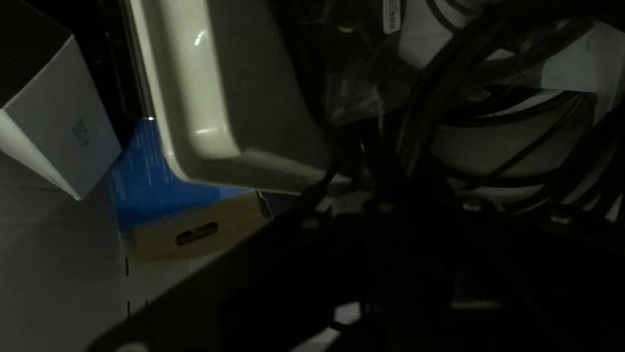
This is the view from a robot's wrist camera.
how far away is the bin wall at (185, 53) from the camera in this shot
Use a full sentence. The camera is separated from the bin wall at (185, 53) by 14.4 cm.
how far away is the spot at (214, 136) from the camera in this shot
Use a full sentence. The camera is separated from the spot at (214, 136) by 15.0 cm.
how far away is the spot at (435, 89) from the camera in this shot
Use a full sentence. The camera is separated from the spot at (435, 89) by 14.9 cm.
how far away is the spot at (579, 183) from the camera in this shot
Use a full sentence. The camera is separated from the spot at (579, 183) by 24.2 cm.
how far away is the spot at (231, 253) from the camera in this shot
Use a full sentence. The camera is separated from the spot at (231, 253) by 11.0 cm.
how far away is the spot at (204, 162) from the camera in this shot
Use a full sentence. The camera is separated from the spot at (204, 162) by 15.7 cm.
